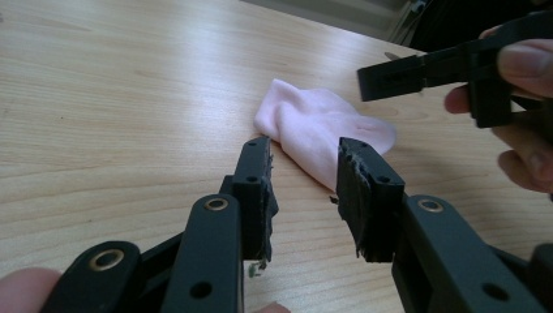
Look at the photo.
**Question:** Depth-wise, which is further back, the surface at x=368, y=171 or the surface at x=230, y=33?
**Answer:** surface at x=230, y=33

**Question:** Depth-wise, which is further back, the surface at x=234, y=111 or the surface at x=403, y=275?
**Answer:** surface at x=234, y=111

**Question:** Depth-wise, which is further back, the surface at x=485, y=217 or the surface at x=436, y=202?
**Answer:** surface at x=485, y=217

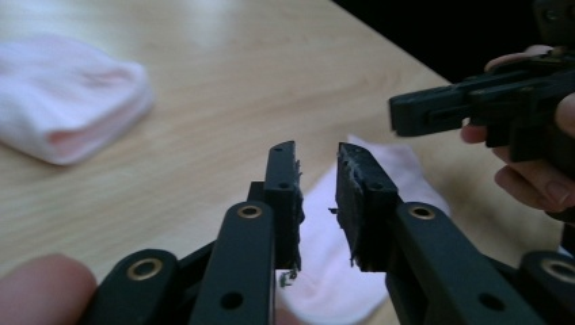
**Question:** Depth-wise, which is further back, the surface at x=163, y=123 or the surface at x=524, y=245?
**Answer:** surface at x=524, y=245

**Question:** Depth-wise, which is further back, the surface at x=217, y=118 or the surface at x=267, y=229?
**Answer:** surface at x=217, y=118

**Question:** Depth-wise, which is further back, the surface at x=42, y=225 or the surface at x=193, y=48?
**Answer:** surface at x=193, y=48

